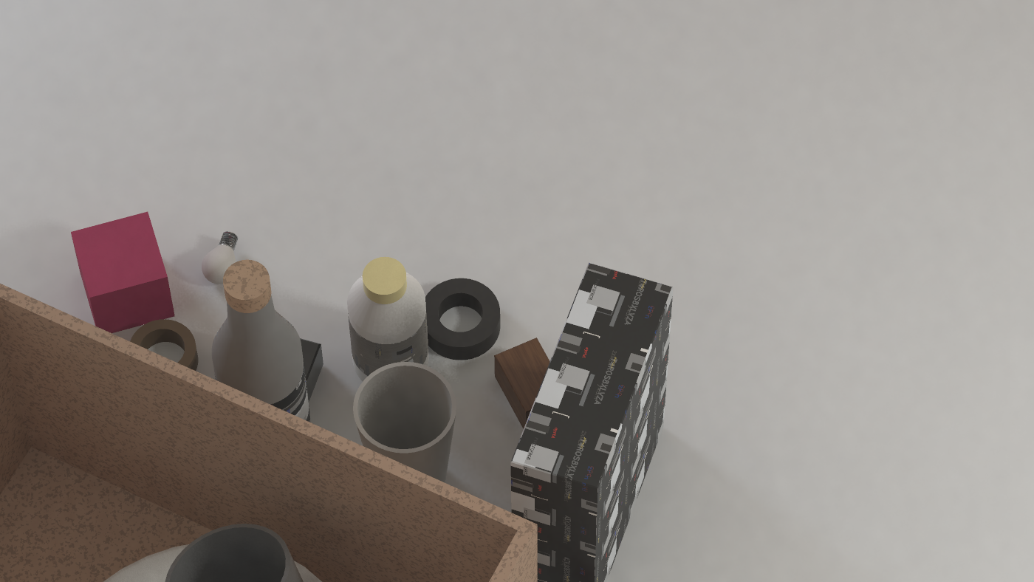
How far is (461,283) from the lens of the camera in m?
2.42

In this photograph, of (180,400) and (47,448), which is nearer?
(180,400)

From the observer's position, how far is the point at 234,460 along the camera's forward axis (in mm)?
2223

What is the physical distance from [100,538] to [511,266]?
35.8 centimetres

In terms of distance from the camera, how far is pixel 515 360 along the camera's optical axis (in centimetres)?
237.5

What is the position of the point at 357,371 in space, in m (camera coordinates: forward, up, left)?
(2.399, -0.057, 0.112)

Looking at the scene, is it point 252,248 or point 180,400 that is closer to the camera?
point 180,400

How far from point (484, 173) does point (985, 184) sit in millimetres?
367

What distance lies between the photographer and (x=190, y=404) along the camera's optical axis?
2.18m

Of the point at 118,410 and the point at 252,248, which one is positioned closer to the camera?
the point at 118,410

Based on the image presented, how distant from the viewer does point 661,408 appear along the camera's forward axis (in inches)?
92.15

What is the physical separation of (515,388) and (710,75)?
0.32 meters

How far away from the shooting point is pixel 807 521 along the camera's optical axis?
2.35 meters

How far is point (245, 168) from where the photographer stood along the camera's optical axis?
98.19 inches

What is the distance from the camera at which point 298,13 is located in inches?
100.88

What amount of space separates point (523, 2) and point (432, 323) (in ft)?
0.97

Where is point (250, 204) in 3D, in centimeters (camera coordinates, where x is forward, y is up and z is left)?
(247.8, 6.3, 19.5)
